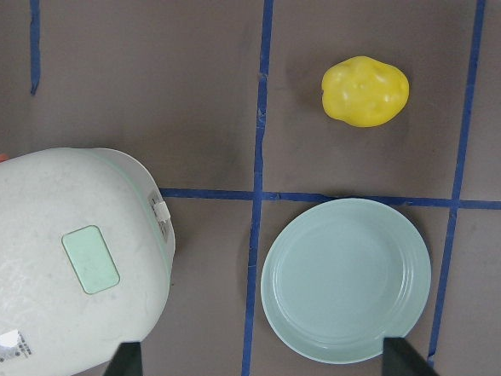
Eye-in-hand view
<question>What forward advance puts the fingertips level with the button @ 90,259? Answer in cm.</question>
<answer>10.9 cm.</answer>
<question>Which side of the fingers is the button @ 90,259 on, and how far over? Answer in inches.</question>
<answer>Left 4.2 in.</answer>
